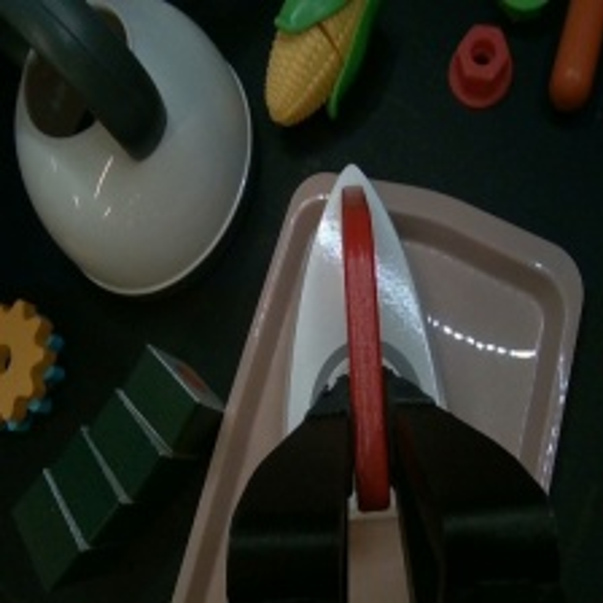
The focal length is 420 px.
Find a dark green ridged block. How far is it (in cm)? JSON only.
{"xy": [109, 472], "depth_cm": 18.9}
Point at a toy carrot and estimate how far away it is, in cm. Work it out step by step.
Location: (580, 47)
Edges: (557, 48), (596, 58)
Span in pixels = √((596 − 557)² + (58 − 48)²) = 40 px
Actual span ≈ 1.8 cm
Distance from the camera = focal length × actual span ÷ span in pixels = 420 × 1.8 ÷ 40 = 18.9 cm
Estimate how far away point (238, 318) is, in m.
0.23
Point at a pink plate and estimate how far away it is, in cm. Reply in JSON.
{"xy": [257, 405], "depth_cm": 21.4}
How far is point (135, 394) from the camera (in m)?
0.19
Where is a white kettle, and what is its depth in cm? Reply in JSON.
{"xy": [119, 149], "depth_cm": 18.4}
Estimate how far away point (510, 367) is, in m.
0.20
